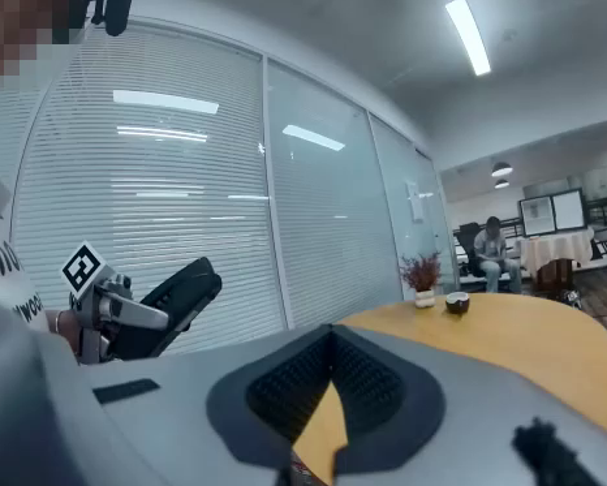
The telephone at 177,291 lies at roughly 0.26 m from the camera.
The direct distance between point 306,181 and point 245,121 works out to 0.46 m.
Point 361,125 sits 1.51 m from the camera.
